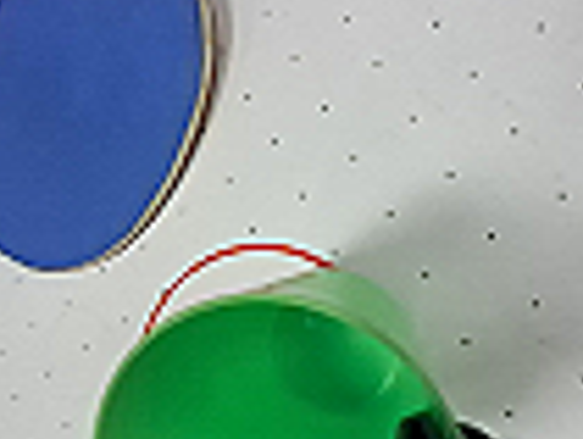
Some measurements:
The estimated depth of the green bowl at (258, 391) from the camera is 185 millimeters.
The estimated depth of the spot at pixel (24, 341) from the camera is 237 millimeters.
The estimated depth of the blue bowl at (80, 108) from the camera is 217 millimeters.
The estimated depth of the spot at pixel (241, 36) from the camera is 190 millimeters.
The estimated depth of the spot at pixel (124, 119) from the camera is 205 millimeters.
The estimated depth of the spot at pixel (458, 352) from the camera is 140 millimeters.
